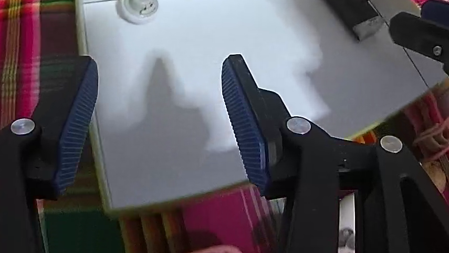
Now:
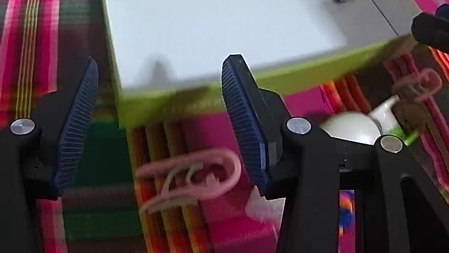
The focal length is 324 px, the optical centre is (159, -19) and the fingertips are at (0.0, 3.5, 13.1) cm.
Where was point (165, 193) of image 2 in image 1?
out of view
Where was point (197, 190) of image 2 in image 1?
out of view
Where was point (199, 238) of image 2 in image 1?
out of view
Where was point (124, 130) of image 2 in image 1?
[117, 222]
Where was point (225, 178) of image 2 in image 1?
out of view
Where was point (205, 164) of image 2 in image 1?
out of view
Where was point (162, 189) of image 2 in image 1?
out of view
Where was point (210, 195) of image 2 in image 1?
out of view
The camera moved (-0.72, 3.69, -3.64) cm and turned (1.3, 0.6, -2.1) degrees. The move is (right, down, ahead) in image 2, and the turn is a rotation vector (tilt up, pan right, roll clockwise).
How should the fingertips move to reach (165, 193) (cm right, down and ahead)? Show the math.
Match in image 1: out of view, so can't triangulate
Estimated depth ~ 12.0 cm
Right of the camera ~ 0.3 cm
Down from the camera ~ 9.3 cm
Offset = (right, down, depth) - fingertips = (0.3, 9.3, 12.0) - (0.0, 3.5, 13.1) = (0.3, 5.8, -1.1) cm
Between the fingers? no
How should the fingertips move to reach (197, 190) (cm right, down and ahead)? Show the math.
Match in image 1: out of view, so can't triangulate
Estimated depth ~ 12.1 cm
Right of the camera ~ 1.7 cm
Down from the camera ~ 9.2 cm
Offset = (right, down, depth) - fingertips = (1.7, 9.2, 12.1) - (0.0, 3.5, 13.1) = (1.7, 5.7, -1.0) cm
Between the fingers? no
